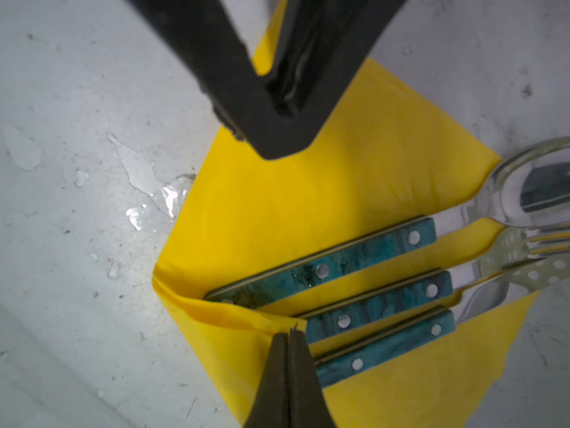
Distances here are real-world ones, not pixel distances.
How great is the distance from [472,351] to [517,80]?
143 millimetres

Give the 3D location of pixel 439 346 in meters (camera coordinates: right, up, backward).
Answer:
(0.088, -0.071, -0.139)

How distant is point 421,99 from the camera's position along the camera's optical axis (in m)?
0.115

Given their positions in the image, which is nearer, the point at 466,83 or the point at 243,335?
the point at 243,335

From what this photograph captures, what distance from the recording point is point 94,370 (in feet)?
0.373

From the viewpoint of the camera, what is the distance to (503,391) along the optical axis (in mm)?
158

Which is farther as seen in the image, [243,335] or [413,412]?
[413,412]

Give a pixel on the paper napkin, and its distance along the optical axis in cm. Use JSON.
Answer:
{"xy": [281, 207], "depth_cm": 11.1}

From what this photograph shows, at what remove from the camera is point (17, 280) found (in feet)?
0.336

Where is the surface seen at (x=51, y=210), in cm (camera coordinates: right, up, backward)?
(-9.7, 0.2, -10.0)

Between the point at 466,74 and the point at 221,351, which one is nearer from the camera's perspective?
the point at 221,351

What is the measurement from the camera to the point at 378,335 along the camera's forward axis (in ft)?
0.418

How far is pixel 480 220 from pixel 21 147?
0.214 m

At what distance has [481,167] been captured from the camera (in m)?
0.125

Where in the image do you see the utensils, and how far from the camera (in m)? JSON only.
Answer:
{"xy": [380, 305], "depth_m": 0.118}

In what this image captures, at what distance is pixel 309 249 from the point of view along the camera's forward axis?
0.384ft

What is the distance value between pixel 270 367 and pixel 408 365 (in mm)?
104

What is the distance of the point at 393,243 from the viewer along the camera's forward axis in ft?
0.374

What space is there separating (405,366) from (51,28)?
22.0 cm
